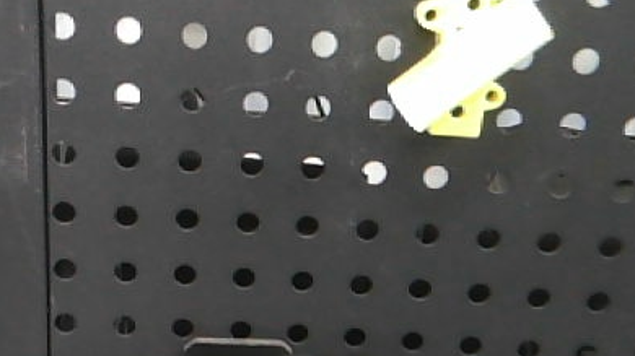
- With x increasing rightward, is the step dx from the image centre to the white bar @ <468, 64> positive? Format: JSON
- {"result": "yes"}
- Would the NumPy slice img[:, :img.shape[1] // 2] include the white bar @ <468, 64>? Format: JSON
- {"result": "no"}
